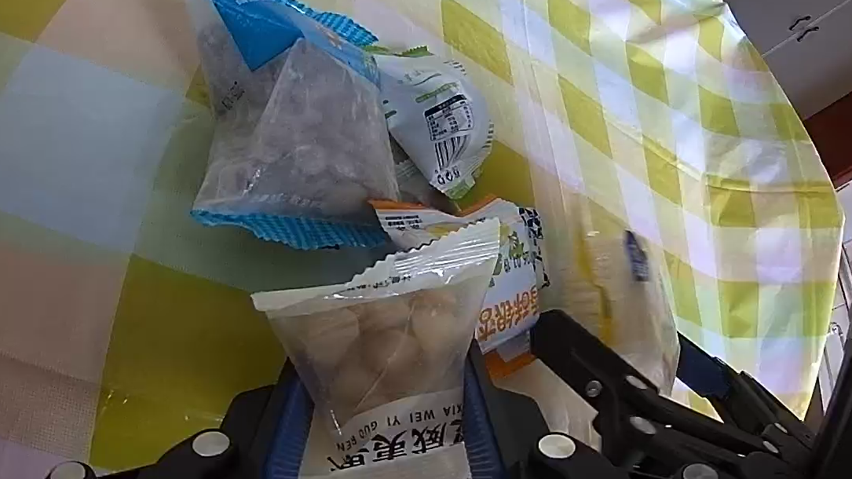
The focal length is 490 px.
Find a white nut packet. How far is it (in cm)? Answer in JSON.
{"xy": [378, 345], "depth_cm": 10.7}
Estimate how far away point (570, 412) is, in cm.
18.6
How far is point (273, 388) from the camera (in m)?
0.097
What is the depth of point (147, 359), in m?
0.108
